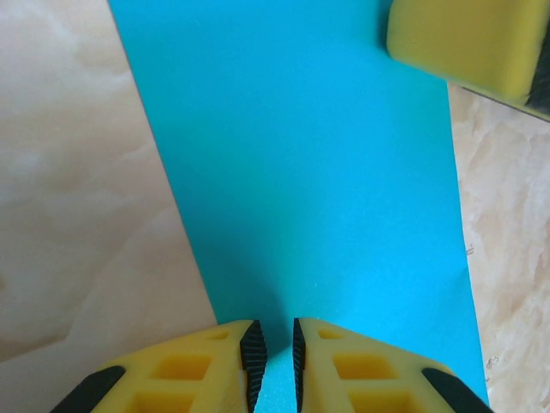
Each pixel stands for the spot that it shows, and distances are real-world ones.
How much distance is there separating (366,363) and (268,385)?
0.039m

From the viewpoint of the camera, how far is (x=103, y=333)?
0.072 metres

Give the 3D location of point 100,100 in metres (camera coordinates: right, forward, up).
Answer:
(-0.032, 0.064, 0.021)

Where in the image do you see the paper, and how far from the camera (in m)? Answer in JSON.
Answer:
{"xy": [301, 172], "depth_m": 0.090}

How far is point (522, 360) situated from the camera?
0.606 ft

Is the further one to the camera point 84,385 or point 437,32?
point 437,32

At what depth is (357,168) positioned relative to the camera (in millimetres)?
100

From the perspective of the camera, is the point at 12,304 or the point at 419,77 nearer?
the point at 12,304

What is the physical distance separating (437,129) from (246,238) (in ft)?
0.256

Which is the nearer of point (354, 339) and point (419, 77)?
point (354, 339)

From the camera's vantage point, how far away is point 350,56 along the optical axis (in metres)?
0.092

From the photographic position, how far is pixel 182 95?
71 millimetres

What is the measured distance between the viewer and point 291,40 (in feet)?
0.270

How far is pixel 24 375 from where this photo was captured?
66 millimetres

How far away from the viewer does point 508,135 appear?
137mm

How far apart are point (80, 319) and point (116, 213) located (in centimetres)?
2.3

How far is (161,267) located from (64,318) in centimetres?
2.1

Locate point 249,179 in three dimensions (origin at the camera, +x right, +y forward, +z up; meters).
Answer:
(-0.005, 0.083, 0.007)
